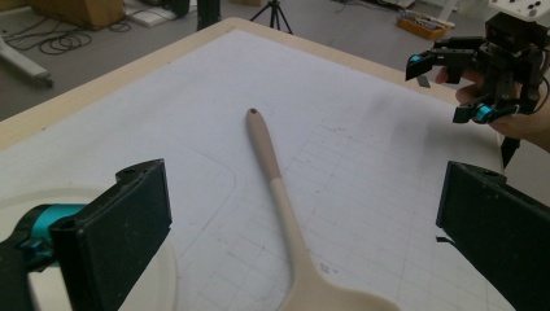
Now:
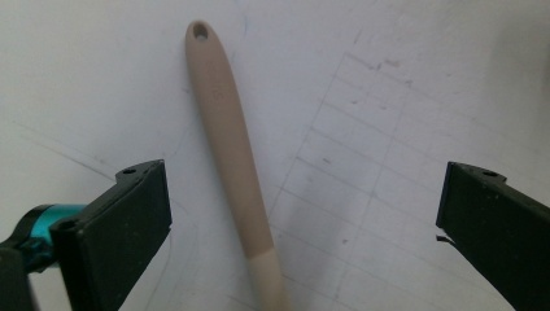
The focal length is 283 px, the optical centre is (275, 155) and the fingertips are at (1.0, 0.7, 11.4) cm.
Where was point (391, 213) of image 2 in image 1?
[342, 183]
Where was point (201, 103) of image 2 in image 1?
[252, 133]
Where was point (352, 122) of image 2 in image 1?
[321, 148]
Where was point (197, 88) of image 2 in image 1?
[251, 131]
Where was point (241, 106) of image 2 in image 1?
[269, 140]
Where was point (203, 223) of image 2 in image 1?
[249, 176]
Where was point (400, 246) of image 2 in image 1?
[347, 197]
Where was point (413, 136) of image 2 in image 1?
[353, 156]
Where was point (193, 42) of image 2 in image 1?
[250, 114]
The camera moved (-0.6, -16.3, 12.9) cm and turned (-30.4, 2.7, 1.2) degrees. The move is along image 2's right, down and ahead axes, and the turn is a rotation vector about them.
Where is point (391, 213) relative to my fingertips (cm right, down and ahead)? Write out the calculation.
In image 1: (342, 183)
Lens distortion: small
With the camera's turn undone = (342, 183) rotated by (30.4, -2.7, -1.2) degrees = (332, 24)
Shift in y = 24 - 213 = -189 px
Pixels from centre = 24 - 155 = -131 px
Depth = (focal length · move down - pixels from centre · move ahead) / shift = (283 · (-16.3) - (-131) · 12.9) / (-189) = (-4612.9 - (-1689.9)) / (-189) = -2923 / (-189) = 15.5 cm
Right of the camera = (x - centre x) · depth / focal length = (391 - 275) · 15.5 / 283 = 6.4 cm
Down from the camera = (y - centre y) · depth / focal length = (213 - 155) · 15.5 / 283 = 3.2 cm
Offset = (right, down, depth) - fingertips = (6.4, 3.2, 15.5) - (1.0, 0.7, 11.4) = (5.4, 2.5, 4.1) cm
Between the fingers? no
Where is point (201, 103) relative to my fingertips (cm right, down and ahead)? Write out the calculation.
In image 1: (252, 133)
Lens distortion: small
With the camera's turn undone = (252, 133) rotated by (30.4, -2.7, -1.2) degrees = (229, -42)
Shift in y = -42 - 103 = -145 px
Pixels from centre = -42 - 155 = -197 px
Depth = (focal length · move down - pixels from centre · move ahead) / shift = (283 · (-16.3) - (-197) · 12.9) / (-145) = (-4612.9 - (-2541.3)) / (-145) = -2071.6 / (-145) = 14.3 cm
Right of the camera = (x - centre x) · depth / focal length = (201 - 275) · 14.3 / 283 = -3.7 cm
Down from the camera = (y - centre y) · depth / focal length = (103 - 155) · 14.3 / 283 = -2.6 cm
Offset = (right, down, depth) - fingertips = (-3.7, -2.6, 14.3) - (1.0, 0.7, 11.4) = (-4.7, -3.3, 2.9) cm
Between the fingers? no
